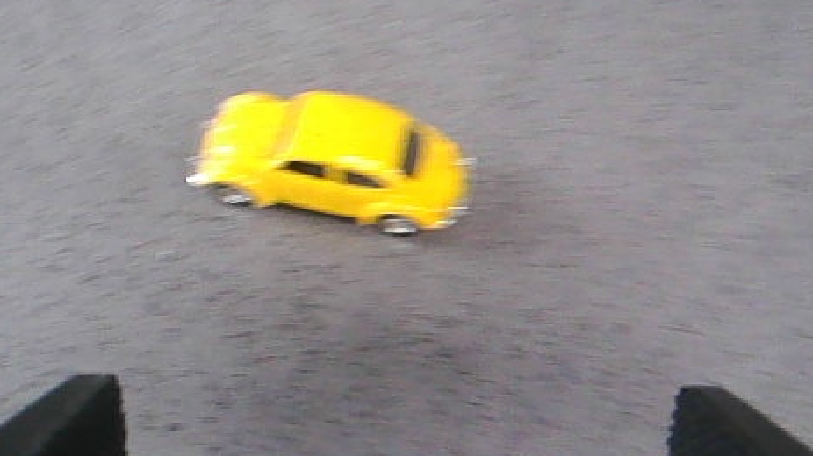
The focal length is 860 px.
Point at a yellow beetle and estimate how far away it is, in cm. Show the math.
Location: (318, 149)
Edge pixels: (323, 211), (344, 95)
Apparent size = √((344 - 323)² + (211 - 95)²) = 118 px
Physical size ≈ 4.7 cm
Depth = focal length · physical size / apparent size = 860 · 4.7 / 118 = 34.3 cm
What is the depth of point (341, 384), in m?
0.322
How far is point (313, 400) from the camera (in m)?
0.318
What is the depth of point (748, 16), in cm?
42.6
